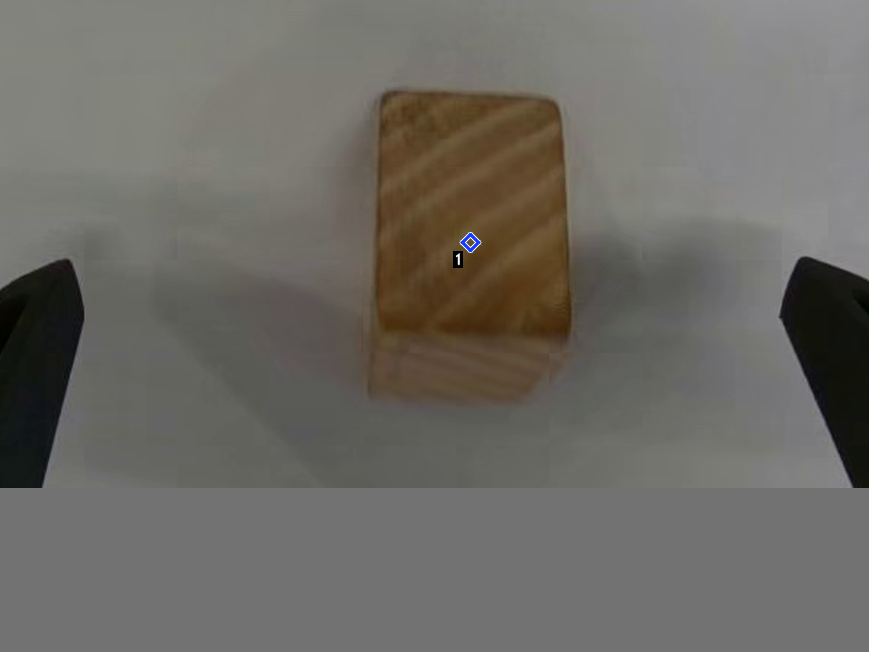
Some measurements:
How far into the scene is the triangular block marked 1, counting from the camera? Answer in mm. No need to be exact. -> 118 millimeters.
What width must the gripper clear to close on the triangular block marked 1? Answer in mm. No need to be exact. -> 25 millimeters.
